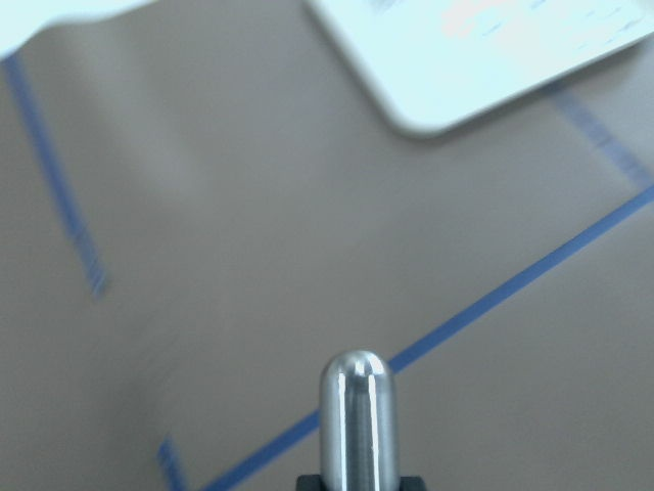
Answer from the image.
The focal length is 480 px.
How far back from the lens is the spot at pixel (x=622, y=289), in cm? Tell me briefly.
About 37.7 cm.
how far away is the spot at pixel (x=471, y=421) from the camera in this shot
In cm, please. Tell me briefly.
About 32.2 cm from the camera.
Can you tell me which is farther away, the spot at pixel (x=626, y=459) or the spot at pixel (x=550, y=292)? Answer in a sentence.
The spot at pixel (x=550, y=292) is farther.
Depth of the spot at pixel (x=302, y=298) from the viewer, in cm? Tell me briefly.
35.8 cm or so.
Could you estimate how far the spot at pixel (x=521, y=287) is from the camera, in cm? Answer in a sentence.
The camera is 37.2 cm from the spot at pixel (x=521, y=287).
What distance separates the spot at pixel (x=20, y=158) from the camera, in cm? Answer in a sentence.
The camera is 40.6 cm from the spot at pixel (x=20, y=158).
